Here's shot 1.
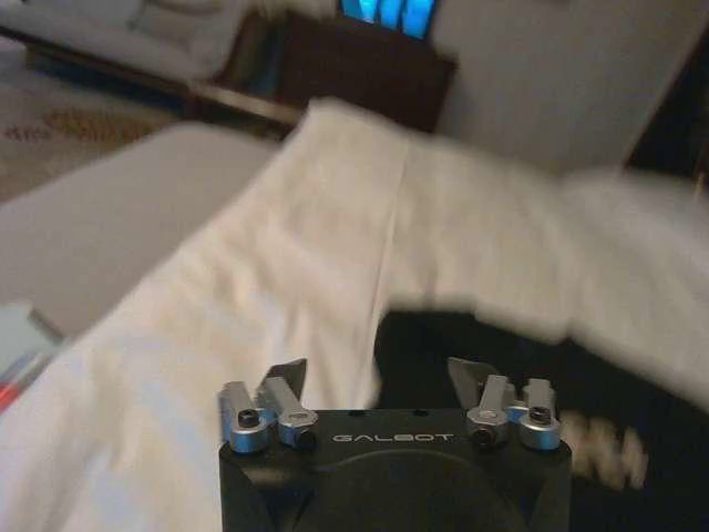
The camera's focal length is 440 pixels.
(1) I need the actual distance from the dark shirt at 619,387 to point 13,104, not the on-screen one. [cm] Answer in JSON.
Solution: {"result_cm": 305}
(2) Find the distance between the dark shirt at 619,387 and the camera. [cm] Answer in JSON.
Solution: {"result_cm": 58}
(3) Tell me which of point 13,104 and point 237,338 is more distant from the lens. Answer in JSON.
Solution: {"result": "point 13,104"}
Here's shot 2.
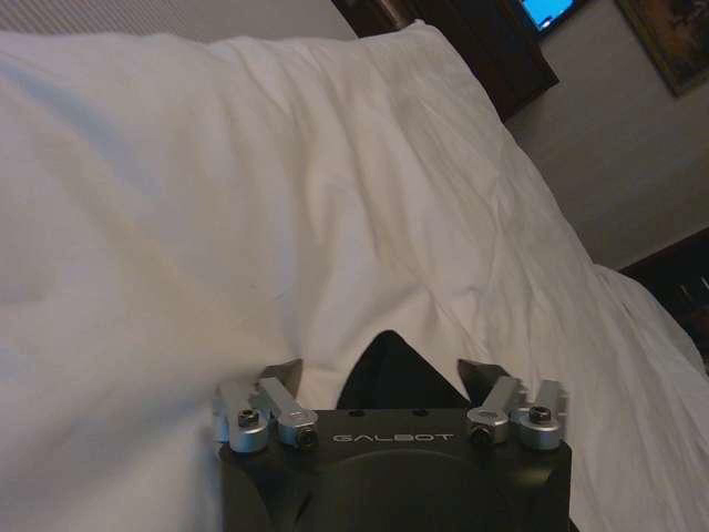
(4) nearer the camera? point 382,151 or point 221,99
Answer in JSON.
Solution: {"result": "point 221,99"}
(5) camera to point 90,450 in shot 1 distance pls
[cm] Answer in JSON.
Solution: {"result_cm": 35}
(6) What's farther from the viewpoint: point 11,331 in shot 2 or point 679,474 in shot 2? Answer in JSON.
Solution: {"result": "point 679,474 in shot 2"}
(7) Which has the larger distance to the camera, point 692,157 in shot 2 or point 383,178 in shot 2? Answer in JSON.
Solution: {"result": "point 692,157 in shot 2"}
